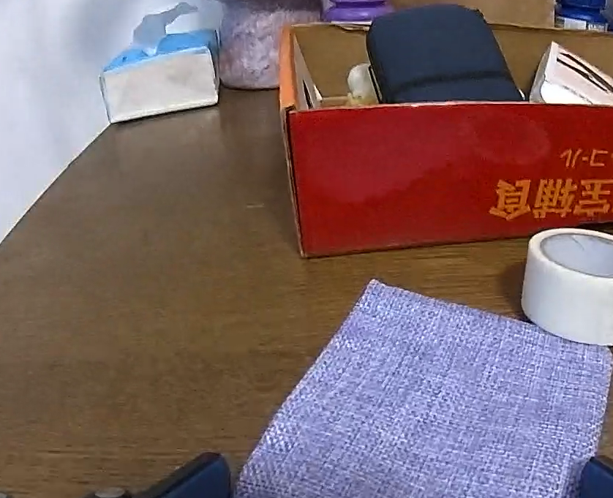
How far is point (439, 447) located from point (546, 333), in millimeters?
65

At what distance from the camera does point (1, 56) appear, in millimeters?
605

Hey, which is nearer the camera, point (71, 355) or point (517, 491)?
point (517, 491)

